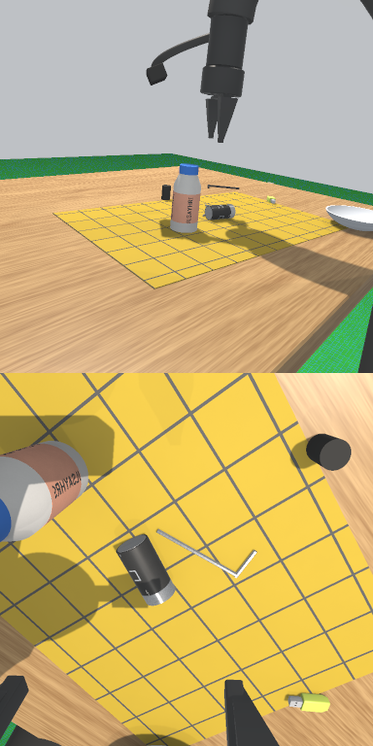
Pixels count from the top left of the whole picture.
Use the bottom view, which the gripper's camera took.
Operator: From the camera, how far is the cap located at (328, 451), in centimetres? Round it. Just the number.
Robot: 19
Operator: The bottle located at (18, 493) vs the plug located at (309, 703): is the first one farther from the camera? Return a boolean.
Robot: false
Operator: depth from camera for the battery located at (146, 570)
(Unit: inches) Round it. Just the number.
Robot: 9
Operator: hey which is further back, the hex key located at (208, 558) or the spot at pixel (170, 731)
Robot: spot at pixel (170, 731)
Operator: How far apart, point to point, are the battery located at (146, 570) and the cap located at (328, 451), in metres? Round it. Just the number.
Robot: 0.14
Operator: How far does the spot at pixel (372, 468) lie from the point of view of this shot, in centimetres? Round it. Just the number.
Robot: 22
